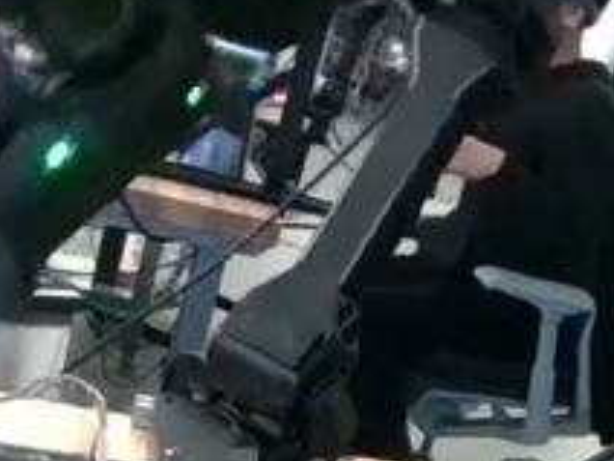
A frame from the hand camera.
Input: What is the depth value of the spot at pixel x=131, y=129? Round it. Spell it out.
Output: thirty-eight centimetres
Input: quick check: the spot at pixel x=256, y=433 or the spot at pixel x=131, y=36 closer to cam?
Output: the spot at pixel x=131, y=36
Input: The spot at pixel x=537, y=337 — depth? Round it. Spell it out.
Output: two hundred thirteen centimetres
